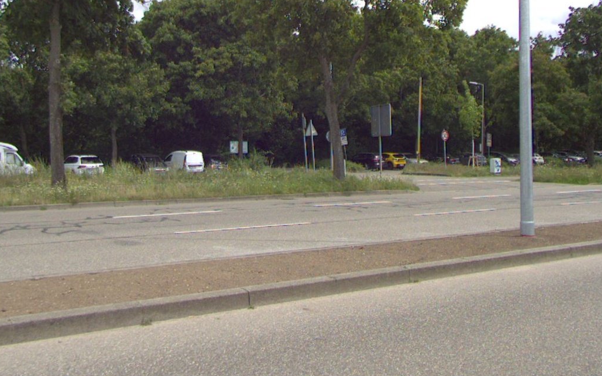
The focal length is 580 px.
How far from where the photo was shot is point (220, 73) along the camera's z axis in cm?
4516

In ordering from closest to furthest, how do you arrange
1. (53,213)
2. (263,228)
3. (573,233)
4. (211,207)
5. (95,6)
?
1. (573,233)
2. (263,228)
3. (53,213)
4. (211,207)
5. (95,6)

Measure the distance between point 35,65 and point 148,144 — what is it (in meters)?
10.3

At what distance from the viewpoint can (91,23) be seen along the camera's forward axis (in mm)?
18081

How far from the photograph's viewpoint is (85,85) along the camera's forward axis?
3634 cm

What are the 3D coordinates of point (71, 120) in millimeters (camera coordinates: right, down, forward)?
(-19059, -5308, 46052)

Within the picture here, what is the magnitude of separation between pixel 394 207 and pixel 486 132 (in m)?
51.9

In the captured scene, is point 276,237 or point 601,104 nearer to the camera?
point 276,237

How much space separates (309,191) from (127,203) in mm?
7448

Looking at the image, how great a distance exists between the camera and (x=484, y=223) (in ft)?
36.1

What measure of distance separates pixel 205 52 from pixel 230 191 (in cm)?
2429

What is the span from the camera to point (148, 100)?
121 ft

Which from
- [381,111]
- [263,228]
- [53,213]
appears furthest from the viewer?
[381,111]

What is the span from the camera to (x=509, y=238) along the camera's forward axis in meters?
8.21

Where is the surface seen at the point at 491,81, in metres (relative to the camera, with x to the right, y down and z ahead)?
(17.40, -9.57, 55.49)

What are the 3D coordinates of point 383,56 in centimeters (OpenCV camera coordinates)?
(320, -499, 2310)

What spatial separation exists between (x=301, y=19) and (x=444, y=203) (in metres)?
9.90

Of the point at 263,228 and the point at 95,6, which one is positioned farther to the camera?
the point at 95,6

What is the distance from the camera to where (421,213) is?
12.7m

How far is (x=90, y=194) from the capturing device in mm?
16455

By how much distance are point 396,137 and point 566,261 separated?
5453 centimetres

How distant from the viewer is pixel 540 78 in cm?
4679

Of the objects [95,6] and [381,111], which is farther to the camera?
[381,111]
